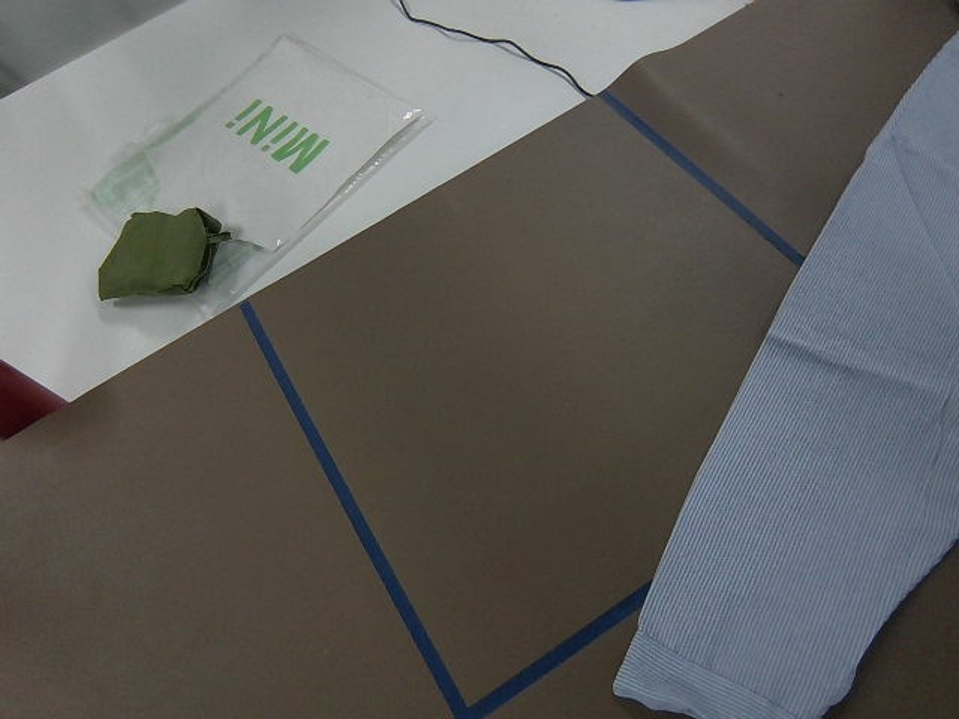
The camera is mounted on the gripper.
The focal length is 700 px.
What distance is the green pouch @ <161, 255> from the camera at? -> 785 mm
Before I pick it up, is the green pouch @ <161, 255> wider than 250 mm? Reply YES or NO. -> NO
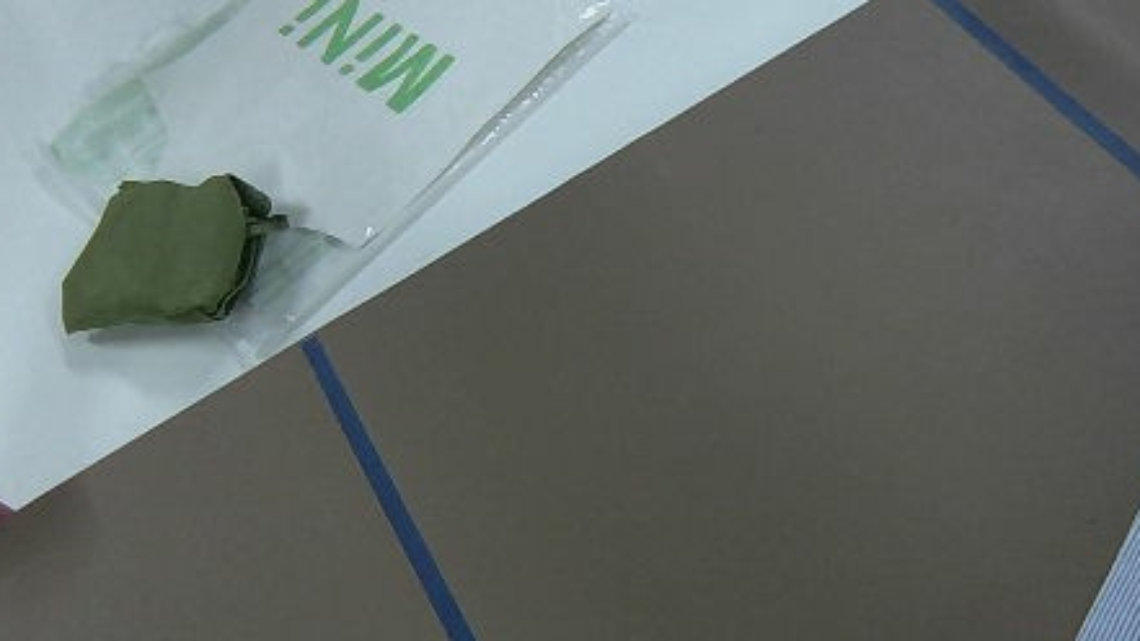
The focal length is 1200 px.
What distance is the green pouch @ <171, 257> from the camera at? -> 796 mm
